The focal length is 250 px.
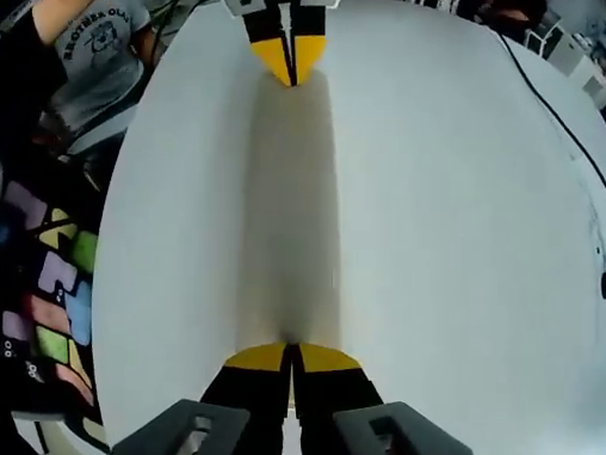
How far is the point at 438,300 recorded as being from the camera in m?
0.150

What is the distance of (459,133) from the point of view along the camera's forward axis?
19.3 cm

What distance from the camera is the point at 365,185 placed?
0.176m

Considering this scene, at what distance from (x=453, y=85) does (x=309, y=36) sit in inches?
7.47

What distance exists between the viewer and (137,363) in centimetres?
13.7

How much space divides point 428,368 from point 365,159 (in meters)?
0.158

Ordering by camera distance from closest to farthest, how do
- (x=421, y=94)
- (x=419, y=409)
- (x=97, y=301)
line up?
(x=419, y=409), (x=97, y=301), (x=421, y=94)

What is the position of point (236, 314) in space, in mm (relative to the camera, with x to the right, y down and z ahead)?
(-42, 56, 150)

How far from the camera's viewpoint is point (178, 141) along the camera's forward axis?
193 millimetres

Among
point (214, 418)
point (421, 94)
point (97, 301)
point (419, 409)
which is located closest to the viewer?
point (214, 418)

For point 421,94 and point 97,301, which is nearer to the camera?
point 97,301

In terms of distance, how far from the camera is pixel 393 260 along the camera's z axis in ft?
0.523

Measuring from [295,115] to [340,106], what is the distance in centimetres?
4.6

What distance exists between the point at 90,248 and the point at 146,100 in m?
0.169

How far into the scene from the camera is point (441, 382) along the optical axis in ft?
0.431

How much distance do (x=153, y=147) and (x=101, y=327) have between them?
16.4 centimetres

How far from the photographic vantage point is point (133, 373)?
0.134 meters

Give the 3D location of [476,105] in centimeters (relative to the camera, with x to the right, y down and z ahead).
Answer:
(19.5, -13.5, 20.8)

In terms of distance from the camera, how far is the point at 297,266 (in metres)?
0.129

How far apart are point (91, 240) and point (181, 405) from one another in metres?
0.216

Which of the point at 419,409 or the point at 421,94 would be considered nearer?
the point at 419,409

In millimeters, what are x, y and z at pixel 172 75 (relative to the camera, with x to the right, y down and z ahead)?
(-149, -177, 225)

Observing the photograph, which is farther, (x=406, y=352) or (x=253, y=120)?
(x=253, y=120)
